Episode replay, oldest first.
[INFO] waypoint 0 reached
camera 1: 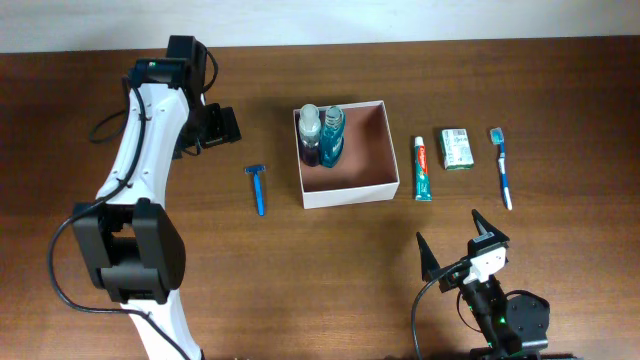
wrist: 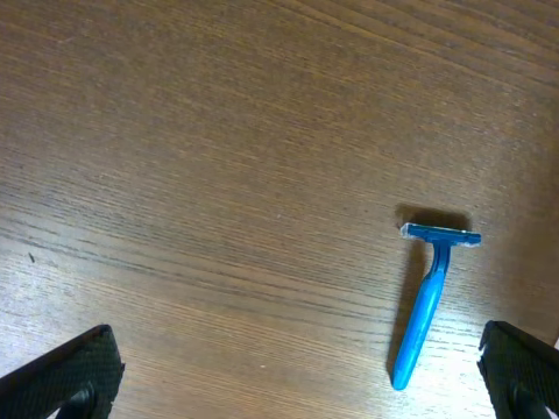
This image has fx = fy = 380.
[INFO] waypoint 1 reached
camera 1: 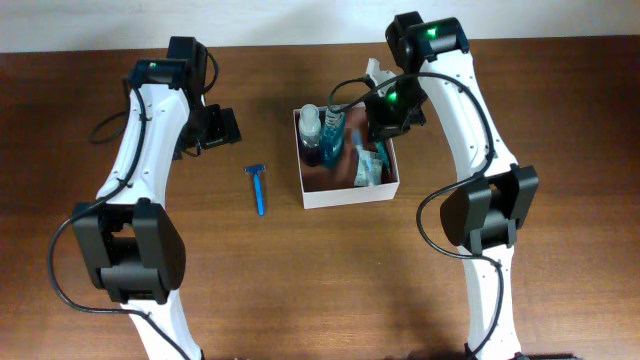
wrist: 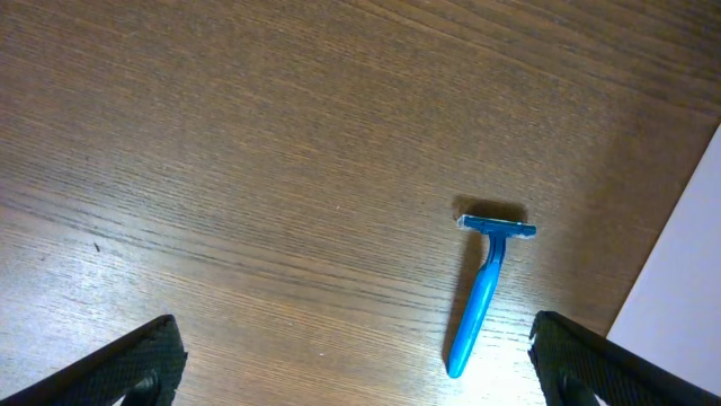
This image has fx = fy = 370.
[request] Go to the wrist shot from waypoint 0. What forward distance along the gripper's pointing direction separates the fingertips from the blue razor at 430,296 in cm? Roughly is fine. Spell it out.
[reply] Ten centimetres
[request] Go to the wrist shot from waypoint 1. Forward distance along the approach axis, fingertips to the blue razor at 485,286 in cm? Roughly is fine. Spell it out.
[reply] Ten centimetres
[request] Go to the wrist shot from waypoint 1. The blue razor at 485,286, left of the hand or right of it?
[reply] Right
